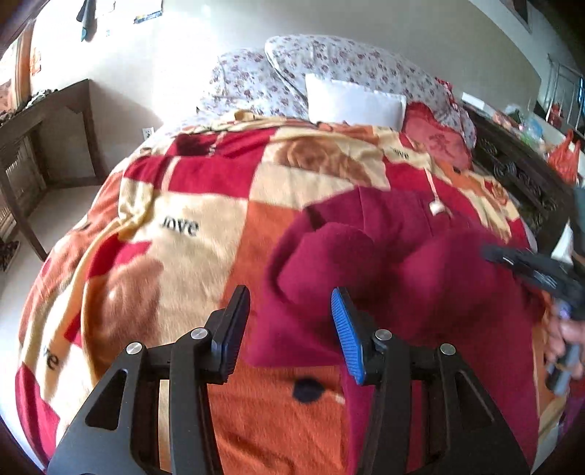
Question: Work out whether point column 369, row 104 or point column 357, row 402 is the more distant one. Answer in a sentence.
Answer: Out of point column 369, row 104 and point column 357, row 402, the one further from the camera is point column 369, row 104.

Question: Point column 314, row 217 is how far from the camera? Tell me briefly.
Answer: The depth of point column 314, row 217 is 9.6in.

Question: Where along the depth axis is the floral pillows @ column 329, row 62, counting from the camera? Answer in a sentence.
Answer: From where the picture was taken, the floral pillows @ column 329, row 62 are about 26.5in away.

